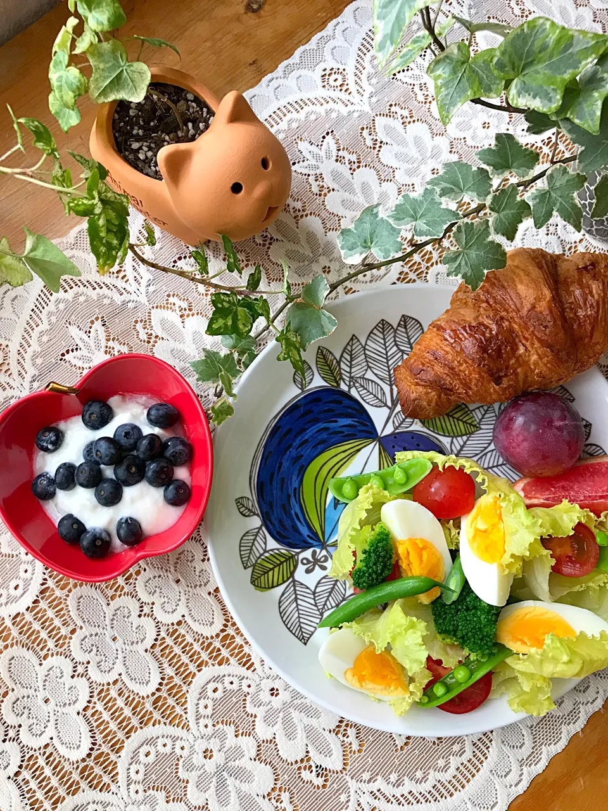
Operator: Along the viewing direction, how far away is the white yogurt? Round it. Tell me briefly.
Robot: The white yogurt sits 52 centimeters from the camera.
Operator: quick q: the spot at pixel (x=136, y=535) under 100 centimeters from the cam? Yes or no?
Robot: yes
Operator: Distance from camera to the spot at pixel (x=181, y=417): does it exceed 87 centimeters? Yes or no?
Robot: no
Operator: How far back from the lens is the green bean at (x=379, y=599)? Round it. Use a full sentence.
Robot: As far as I can tell, the green bean at (x=379, y=599) is 50 centimeters from the camera.
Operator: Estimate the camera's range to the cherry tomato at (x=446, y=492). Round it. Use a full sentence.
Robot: Seen from the camera, the cherry tomato at (x=446, y=492) lies at a depth of 51 centimeters.
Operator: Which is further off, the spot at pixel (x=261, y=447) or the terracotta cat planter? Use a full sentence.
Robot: As for the spot at pixel (x=261, y=447) and the terracotta cat planter, the farther away is the spot at pixel (x=261, y=447).
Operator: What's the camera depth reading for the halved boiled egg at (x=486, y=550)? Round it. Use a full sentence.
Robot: The camera depth at the halved boiled egg at (x=486, y=550) is 49 centimeters.
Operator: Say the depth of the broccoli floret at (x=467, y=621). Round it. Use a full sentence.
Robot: The range from the camera to the broccoli floret at (x=467, y=621) is 50 centimeters.
